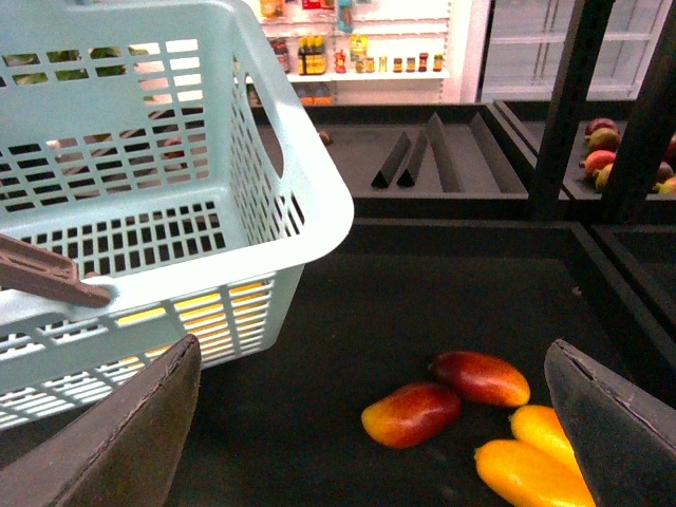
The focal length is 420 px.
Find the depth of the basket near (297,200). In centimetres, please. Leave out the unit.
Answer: 25.5
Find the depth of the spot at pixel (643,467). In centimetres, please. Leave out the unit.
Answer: 7.2
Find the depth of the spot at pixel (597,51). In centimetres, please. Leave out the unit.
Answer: 64.5
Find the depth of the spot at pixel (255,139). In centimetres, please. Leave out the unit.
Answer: 32.3
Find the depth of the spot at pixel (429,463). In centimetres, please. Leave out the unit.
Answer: 48.0
